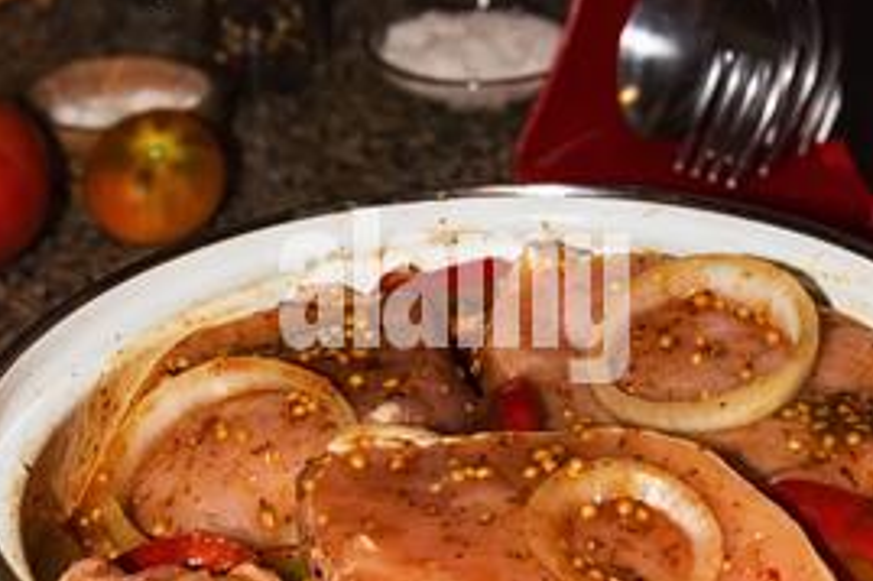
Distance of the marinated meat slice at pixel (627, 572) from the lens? 68.4 cm
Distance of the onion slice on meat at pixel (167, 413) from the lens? 77.8 cm
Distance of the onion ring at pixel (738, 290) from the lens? 79.2 cm
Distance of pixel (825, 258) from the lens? 79.6 cm
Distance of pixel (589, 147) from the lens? 103.6 cm
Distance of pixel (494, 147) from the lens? 114.0 cm
